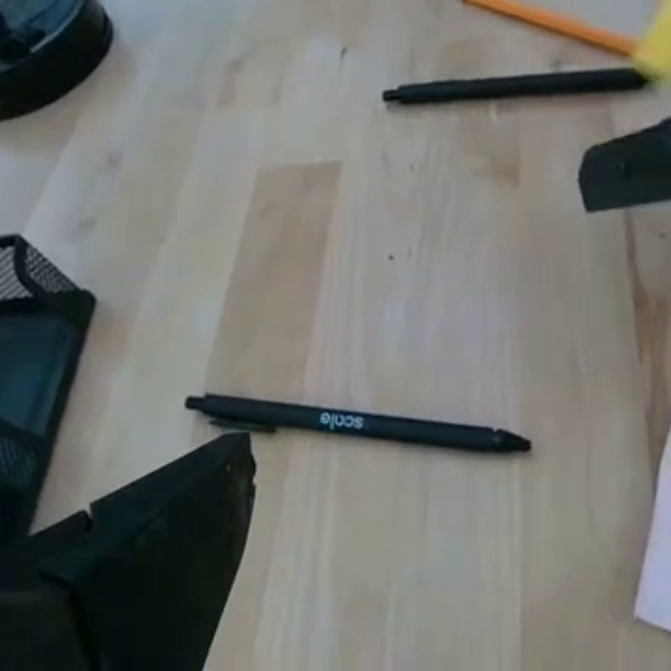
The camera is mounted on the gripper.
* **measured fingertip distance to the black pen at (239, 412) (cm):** 16.7
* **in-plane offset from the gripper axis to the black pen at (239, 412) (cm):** 8.2 to the left; 6.0 down
